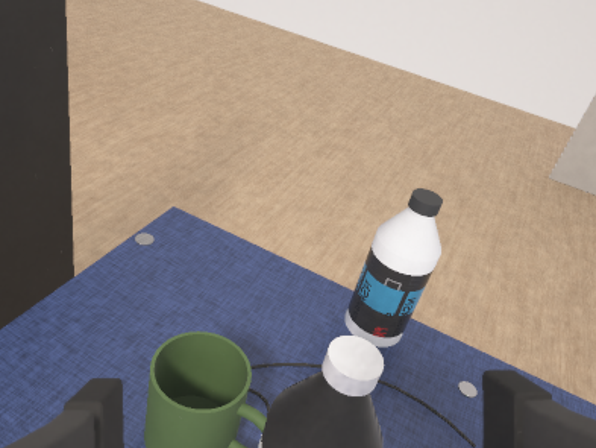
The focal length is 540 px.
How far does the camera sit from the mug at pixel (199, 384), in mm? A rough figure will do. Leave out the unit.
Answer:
475
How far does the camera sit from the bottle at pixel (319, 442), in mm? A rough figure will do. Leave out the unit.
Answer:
287
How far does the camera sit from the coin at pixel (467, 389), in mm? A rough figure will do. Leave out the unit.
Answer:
570
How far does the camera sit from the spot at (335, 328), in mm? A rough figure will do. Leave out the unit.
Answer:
602
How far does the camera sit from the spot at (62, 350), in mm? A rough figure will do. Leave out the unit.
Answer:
496
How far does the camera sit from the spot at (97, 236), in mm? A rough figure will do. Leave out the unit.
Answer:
2050
